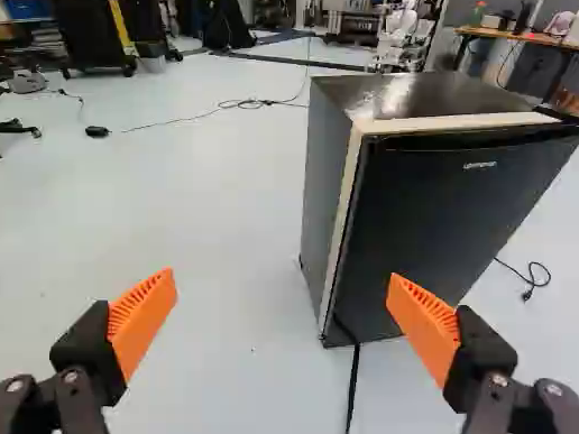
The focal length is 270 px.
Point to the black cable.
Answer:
(350, 398)

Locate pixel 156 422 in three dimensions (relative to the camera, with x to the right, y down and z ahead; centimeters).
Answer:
(-39.0, 60.4, 75.5)

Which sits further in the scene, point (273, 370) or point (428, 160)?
point (273, 370)

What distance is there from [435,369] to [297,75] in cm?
430.6

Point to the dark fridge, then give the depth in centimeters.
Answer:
(442, 219), 60.0 centimeters

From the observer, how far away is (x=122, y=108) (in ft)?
8.970

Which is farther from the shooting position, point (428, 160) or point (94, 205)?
point (94, 205)

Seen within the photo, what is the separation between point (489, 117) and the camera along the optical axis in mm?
550

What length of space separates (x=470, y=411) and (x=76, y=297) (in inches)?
53.71

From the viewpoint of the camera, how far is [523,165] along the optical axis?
0.538m

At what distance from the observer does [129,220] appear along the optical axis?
1.422m

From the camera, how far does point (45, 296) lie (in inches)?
41.42

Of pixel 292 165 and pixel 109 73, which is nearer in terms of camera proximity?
pixel 292 165

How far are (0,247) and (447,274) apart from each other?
193.1 cm

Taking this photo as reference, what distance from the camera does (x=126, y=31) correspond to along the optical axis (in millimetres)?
3699

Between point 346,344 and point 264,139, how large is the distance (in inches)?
68.74

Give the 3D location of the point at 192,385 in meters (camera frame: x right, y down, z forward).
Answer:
(-0.311, 0.542, 0.837)

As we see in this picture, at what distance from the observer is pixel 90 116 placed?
8.399 ft

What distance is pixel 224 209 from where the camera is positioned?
152.1 cm
